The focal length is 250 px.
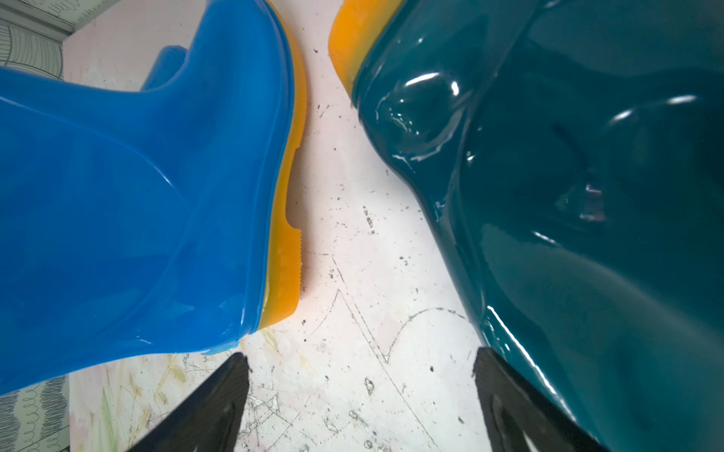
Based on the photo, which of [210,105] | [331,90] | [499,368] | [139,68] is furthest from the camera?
[139,68]

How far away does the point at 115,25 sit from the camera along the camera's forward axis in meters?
0.353

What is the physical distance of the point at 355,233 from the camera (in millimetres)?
183

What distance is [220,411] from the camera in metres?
0.078

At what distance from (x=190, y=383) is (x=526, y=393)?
0.330 m

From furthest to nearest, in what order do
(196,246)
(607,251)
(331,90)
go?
(331,90) > (196,246) > (607,251)

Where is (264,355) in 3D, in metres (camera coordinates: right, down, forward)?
(-0.083, 0.109, 0.226)

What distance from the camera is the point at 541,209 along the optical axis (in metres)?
0.120

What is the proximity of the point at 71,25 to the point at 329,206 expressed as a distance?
0.580m

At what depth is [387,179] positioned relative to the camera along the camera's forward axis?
0.565 ft

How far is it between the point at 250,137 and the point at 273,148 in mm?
16

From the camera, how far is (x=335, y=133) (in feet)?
0.619

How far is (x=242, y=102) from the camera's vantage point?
0.163 meters

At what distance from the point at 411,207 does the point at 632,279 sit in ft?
0.346

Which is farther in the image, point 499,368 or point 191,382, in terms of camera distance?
point 191,382

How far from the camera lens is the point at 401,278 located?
6.66 inches

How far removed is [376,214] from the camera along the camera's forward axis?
176 millimetres

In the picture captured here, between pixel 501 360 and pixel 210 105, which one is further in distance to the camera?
pixel 210 105

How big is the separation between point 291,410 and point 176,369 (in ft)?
0.555

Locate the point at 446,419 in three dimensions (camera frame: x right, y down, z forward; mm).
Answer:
(56, 114, 158)

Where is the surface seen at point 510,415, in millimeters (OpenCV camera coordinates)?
(46, 54, 77)

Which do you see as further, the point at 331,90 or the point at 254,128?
the point at 331,90

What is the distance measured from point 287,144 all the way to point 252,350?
0.584 ft
